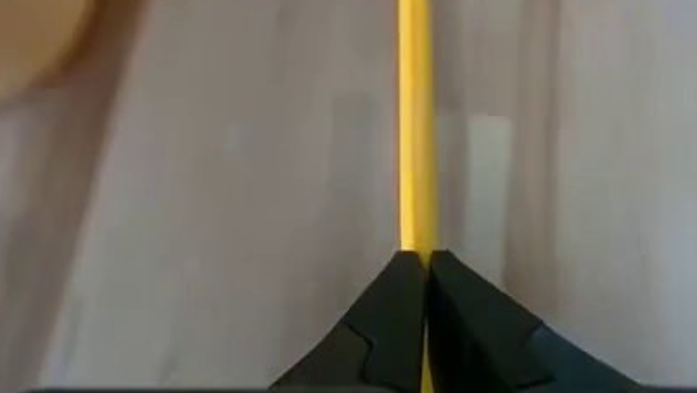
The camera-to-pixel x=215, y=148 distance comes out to 12.1 cm.
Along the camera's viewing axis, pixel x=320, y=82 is 12.5 cm out.
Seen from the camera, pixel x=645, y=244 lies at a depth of 11.5 cm.
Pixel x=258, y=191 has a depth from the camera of 11.9 cm.
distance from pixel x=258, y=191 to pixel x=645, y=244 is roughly 8.3 cm
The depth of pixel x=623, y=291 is 11.3 cm.
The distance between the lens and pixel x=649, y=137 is 12.1 cm.
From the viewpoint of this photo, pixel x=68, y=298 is 11.4 cm away.
